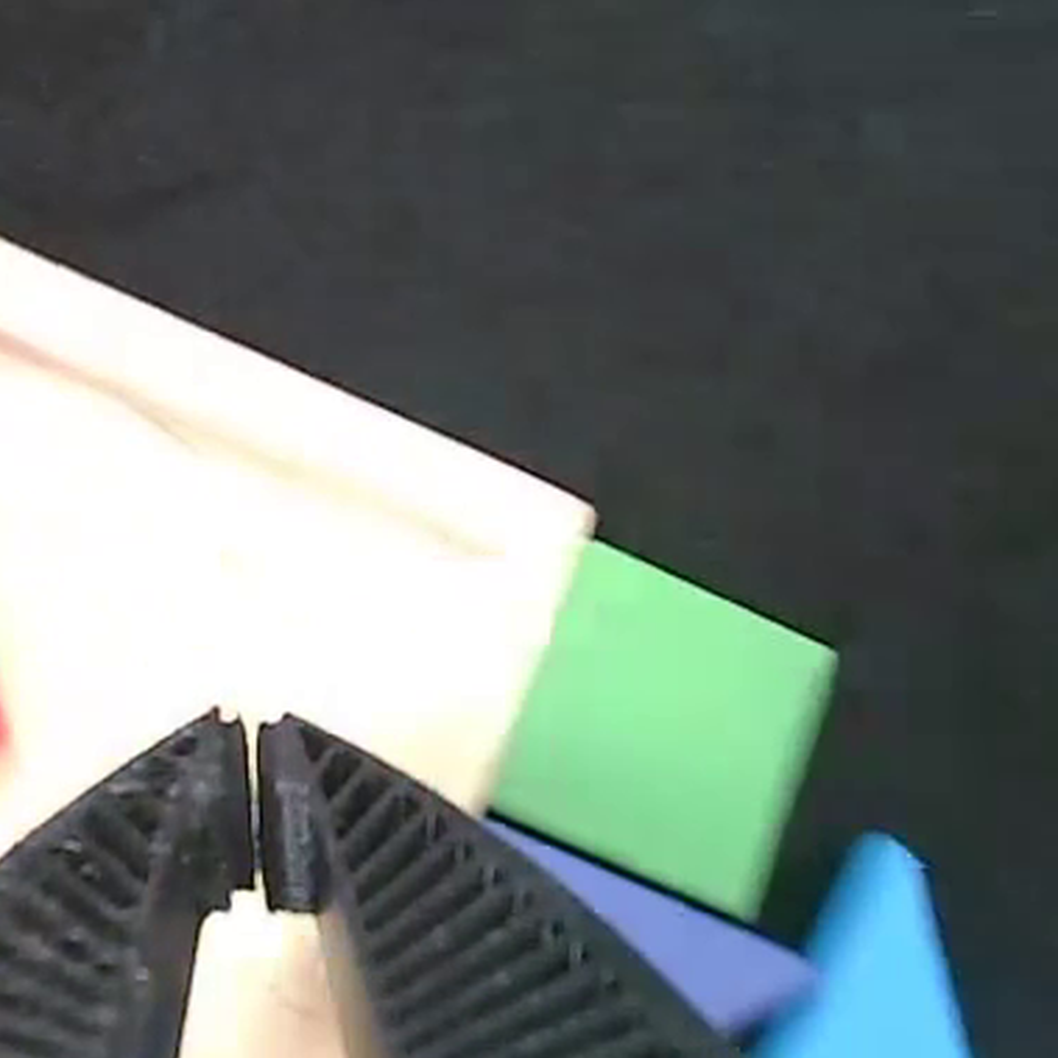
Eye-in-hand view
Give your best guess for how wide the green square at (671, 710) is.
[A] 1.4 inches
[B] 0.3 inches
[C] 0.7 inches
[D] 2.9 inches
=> A
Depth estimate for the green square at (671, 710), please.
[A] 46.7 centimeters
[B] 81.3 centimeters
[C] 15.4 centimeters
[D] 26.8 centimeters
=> C
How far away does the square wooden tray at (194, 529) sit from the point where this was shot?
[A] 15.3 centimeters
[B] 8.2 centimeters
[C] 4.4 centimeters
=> A
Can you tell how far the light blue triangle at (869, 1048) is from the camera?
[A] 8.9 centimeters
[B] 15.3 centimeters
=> B
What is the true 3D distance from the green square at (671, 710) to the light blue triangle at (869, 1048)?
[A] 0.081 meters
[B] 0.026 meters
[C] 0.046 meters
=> C
